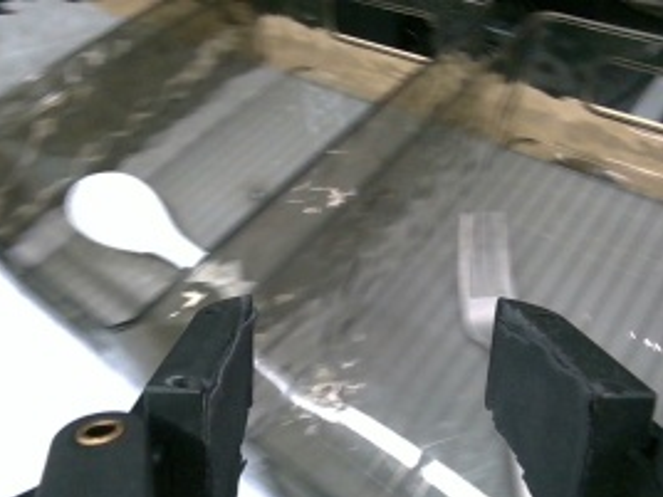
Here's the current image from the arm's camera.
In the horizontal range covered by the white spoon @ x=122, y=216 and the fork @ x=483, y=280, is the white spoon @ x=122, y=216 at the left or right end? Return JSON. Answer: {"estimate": "left"}
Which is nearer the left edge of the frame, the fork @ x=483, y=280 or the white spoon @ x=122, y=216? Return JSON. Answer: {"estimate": "the white spoon"}
